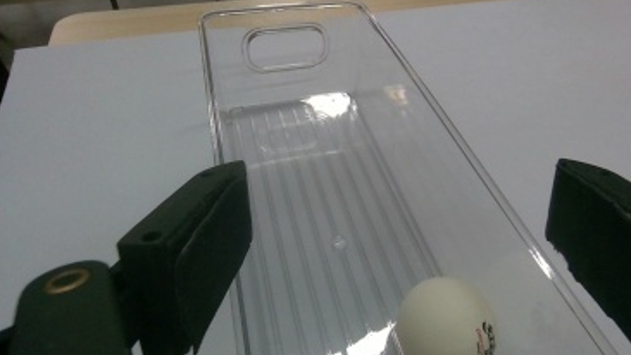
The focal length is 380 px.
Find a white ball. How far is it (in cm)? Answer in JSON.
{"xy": [443, 326], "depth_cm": 14.3}
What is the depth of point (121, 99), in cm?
26.5
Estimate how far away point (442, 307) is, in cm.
14.7
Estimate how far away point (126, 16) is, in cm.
37.0
